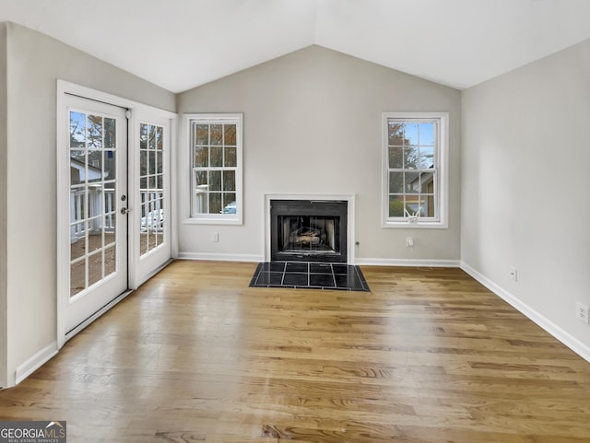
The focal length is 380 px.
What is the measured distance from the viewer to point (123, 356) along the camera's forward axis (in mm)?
2645

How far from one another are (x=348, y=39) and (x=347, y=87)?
0.68 meters

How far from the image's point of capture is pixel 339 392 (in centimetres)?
224

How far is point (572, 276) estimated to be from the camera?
282 centimetres

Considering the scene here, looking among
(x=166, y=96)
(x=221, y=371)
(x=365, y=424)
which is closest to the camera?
(x=365, y=424)

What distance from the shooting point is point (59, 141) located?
8.83 feet

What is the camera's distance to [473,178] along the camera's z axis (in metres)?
4.56

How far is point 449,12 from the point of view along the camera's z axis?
305cm

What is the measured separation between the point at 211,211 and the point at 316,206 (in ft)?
4.87

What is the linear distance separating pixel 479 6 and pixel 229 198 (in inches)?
142

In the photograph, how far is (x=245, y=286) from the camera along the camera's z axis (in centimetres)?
420

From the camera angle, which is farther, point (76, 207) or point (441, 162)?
point (441, 162)

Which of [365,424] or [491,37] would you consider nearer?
[365,424]

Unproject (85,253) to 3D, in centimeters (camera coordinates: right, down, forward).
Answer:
(-176, 27, 321)

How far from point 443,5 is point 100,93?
2.88 meters

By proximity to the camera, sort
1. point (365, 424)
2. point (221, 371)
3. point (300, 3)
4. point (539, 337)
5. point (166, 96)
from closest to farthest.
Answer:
point (365, 424) → point (221, 371) → point (539, 337) → point (300, 3) → point (166, 96)

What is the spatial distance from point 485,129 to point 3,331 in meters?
4.58

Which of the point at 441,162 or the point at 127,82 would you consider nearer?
the point at 127,82

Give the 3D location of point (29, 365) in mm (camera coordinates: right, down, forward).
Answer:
(-1685, 914, 2428)

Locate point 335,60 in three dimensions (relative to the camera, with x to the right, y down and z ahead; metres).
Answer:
(0.52, -2.08, 4.93)

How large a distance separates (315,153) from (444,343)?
2966mm

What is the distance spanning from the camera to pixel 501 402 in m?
2.14

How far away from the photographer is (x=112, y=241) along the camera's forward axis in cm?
370
